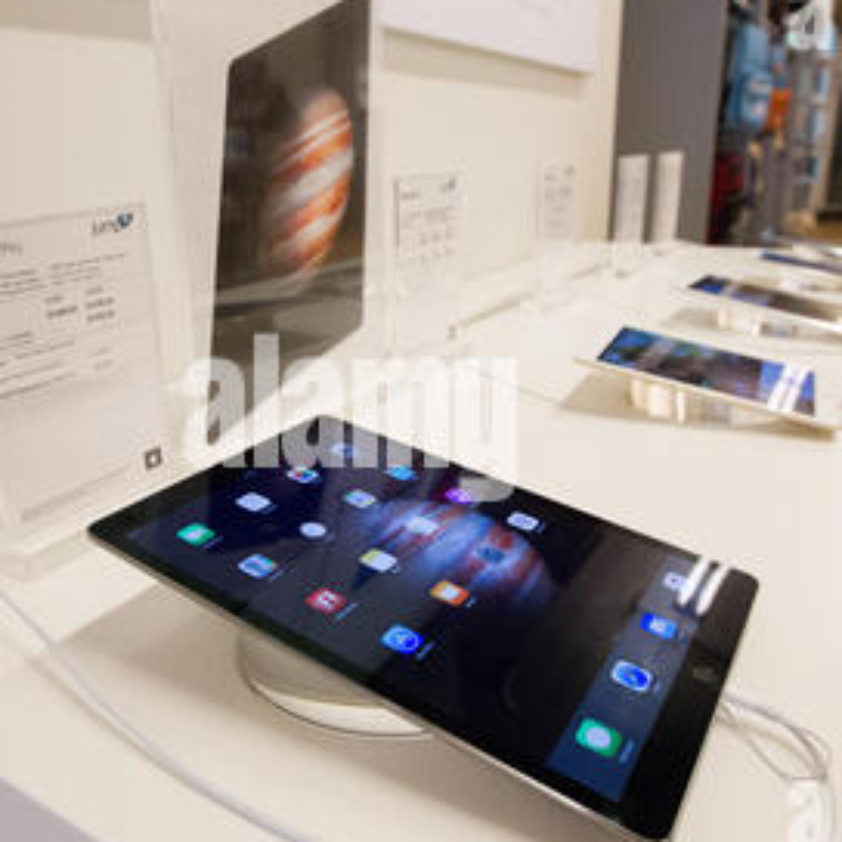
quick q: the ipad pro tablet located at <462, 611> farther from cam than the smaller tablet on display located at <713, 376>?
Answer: Nope.
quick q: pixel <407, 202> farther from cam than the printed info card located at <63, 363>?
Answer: Yep.
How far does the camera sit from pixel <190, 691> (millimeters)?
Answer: Around 419 millimeters.
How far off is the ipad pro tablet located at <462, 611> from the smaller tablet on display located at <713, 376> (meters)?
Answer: Around 0.43 meters.
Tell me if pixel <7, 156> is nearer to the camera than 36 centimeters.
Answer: Nope.
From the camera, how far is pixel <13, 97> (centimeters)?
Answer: Around 62 centimeters.
